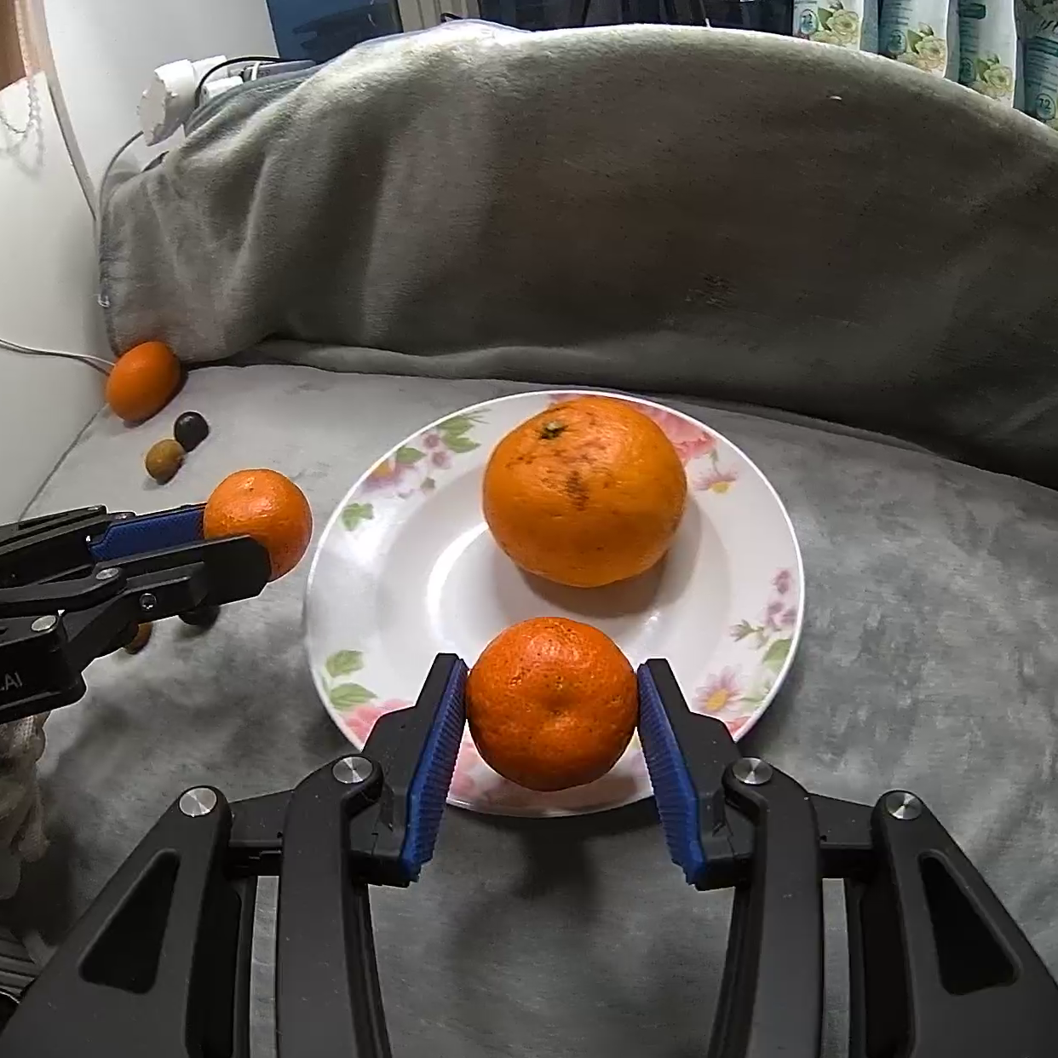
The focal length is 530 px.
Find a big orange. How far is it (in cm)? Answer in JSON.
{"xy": [586, 486], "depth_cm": 16.2}
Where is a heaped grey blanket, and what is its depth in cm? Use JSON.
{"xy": [808, 228], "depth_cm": 17.9}
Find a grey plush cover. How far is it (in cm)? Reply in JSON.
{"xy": [969, 667], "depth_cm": 15.5}
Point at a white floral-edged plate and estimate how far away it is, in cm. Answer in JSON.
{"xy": [411, 578], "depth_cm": 20.7}
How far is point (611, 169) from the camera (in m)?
0.19
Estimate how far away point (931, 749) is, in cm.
14.0
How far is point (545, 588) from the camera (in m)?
0.20
